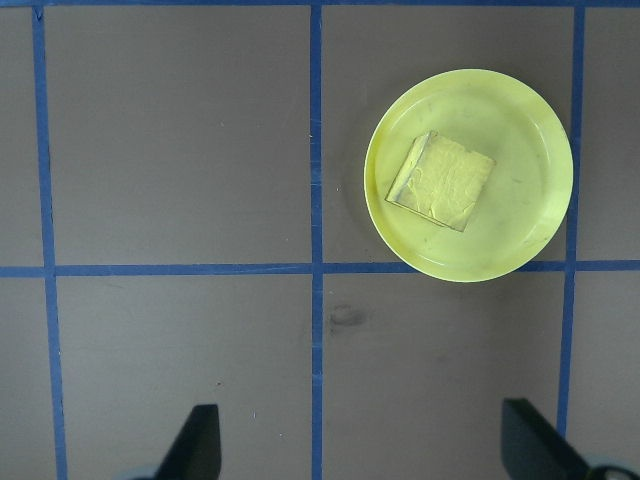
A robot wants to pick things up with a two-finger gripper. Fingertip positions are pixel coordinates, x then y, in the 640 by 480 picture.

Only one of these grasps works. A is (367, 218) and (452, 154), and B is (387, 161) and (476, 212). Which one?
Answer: B

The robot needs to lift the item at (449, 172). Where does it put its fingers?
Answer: [[411, 226], [455, 136]]

